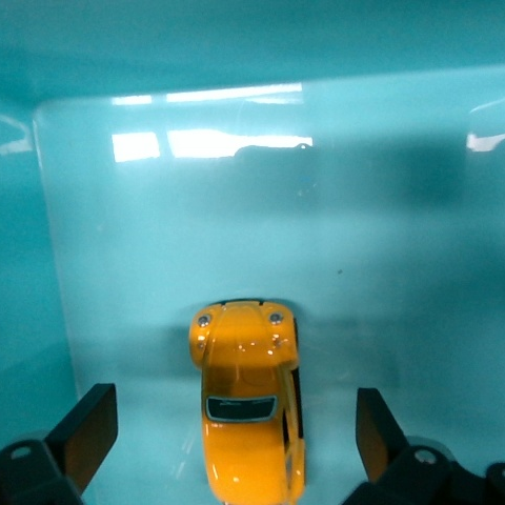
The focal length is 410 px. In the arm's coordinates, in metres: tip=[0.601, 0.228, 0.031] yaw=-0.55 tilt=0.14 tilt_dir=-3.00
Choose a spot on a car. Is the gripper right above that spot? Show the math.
Car: at (246, 411)
Where the gripper would land: (237, 411)
Error right in the picture: about 0.004 m
Error up in the picture: about 0.000 m
Picture right, in the arm's axes = (cos(yaw), sin(yaw)) = (cos(-0.55), sin(-0.55)) = (0.853, -0.523)
Picture up, in the arm's axes = (-sin(yaw), cos(yaw)) = (0.523, 0.853)
Move = error right * picture right + error up * picture up = 0.004 * (0.853, -0.523) + 0.000 * (0.523, 0.853) = (0.003, -0.002) m
Goal = tip + move = (0.601, 0.228) + (0.003, -0.002) = (0.604, 0.226) m
Length of the move = sqrt(0.003^2 + (-0.002)^2) = 0.004 m
Lined up (within 0.02 m)? 0.004 < 0.02, so yes
